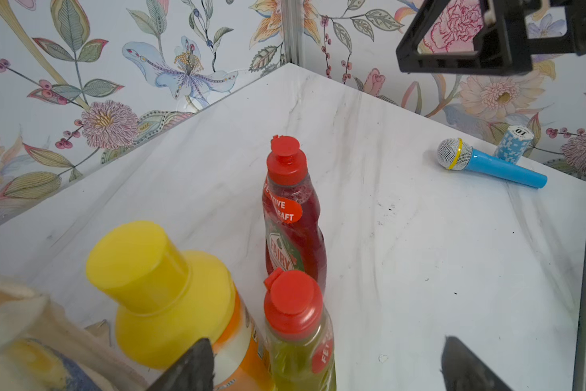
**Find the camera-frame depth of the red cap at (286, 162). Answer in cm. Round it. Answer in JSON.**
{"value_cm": 19}

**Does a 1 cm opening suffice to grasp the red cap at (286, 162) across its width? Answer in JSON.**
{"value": false}

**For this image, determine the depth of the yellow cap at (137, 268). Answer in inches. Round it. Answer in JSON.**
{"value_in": 4}

